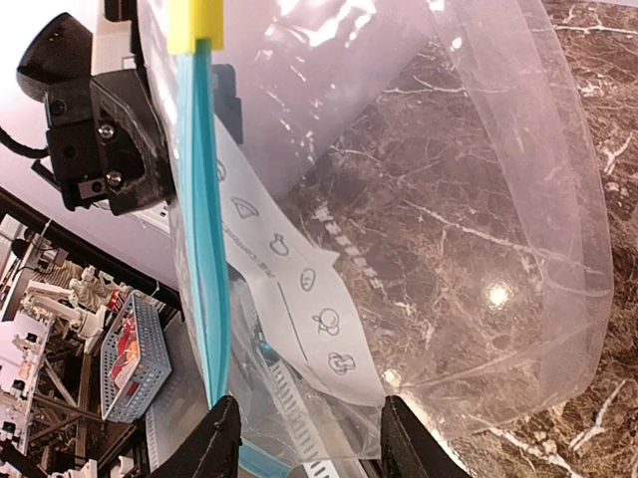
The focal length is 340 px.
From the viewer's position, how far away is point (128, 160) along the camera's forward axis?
0.419ft

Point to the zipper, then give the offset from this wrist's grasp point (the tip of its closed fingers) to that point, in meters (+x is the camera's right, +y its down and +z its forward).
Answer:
[205,248], offset (-0.027, -0.050, -0.010)

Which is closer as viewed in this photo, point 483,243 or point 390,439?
point 390,439

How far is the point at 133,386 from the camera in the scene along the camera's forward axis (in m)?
0.588

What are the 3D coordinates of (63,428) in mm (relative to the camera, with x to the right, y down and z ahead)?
(-2270, 1741, 2241)

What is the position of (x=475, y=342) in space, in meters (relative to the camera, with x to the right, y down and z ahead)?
(0.159, 0.099, 0.294)

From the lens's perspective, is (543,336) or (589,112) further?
(589,112)

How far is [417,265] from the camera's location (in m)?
0.387

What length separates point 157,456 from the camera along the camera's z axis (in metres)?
0.522

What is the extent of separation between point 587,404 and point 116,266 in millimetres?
785

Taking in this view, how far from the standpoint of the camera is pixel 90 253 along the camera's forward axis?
1.983 ft

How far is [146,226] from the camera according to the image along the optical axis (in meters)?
0.647

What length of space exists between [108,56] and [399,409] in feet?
0.623

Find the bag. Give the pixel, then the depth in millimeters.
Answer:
[398,199], 462 millimeters

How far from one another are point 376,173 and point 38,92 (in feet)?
1.512

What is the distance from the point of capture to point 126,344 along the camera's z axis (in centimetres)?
70.3

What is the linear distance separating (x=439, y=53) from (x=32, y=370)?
3.849 metres

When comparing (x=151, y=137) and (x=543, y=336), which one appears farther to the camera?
(x=543, y=336)

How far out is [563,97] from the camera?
33.6cm
